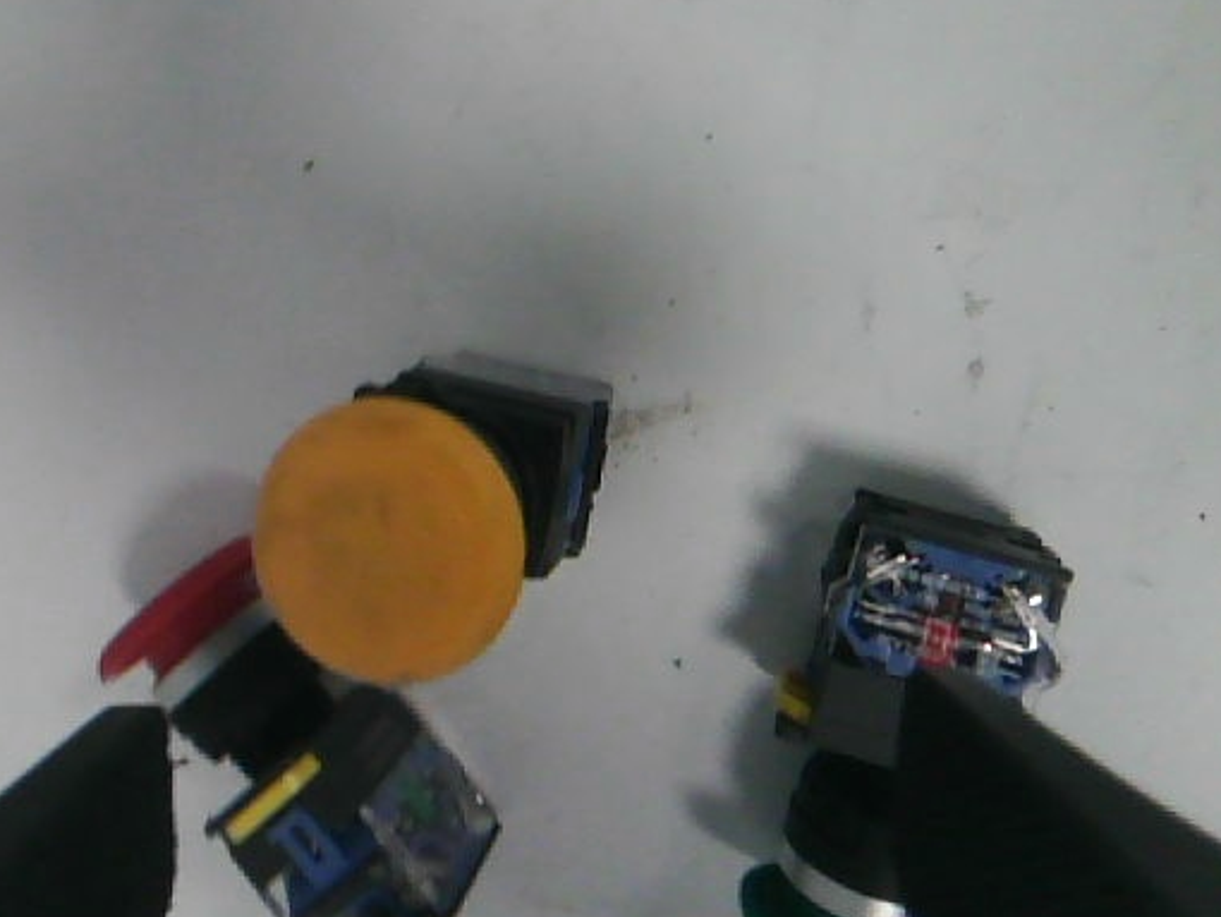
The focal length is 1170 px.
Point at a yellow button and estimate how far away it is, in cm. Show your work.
Location: (389, 532)
Edges: (389, 398), (389, 683)
Size in pixels = 683 - 398 = 285 px
Real size ≈ 4.1 cm
Depth = focal length * real size / size in pixels = 1170 * 4.1 / 285 = 16.8 cm
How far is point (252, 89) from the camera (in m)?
0.24
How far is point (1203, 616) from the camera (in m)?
0.21
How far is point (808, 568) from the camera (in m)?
0.23
